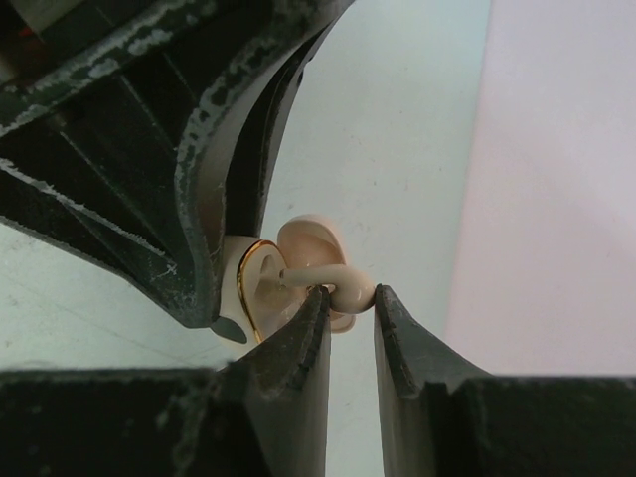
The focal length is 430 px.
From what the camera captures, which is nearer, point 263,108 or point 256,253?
point 263,108

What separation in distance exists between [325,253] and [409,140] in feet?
1.44

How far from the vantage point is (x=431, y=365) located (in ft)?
0.25

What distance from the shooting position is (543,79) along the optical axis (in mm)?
601

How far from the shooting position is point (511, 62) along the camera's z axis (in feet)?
2.07

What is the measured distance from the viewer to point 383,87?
489mm

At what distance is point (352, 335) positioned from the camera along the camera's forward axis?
54.3cm

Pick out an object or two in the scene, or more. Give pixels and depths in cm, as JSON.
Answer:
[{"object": "tan earbud", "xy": [340, 281], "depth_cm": 13.7}, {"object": "case", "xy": [255, 287], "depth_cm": 13.5}]

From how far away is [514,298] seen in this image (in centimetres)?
65.9

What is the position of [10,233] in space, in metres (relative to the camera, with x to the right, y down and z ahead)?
(-0.180, -0.003, 0.266)

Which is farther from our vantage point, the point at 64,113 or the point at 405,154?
the point at 405,154

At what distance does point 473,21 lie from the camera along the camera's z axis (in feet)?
1.99

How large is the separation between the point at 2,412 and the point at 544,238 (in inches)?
27.19

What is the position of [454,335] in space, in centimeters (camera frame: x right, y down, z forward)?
(24.2, 17.2, 73.9)

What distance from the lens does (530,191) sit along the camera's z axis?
0.63m

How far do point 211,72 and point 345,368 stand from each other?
1.702ft

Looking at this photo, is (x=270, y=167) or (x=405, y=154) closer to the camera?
(x=270, y=167)

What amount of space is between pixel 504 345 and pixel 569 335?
105 millimetres
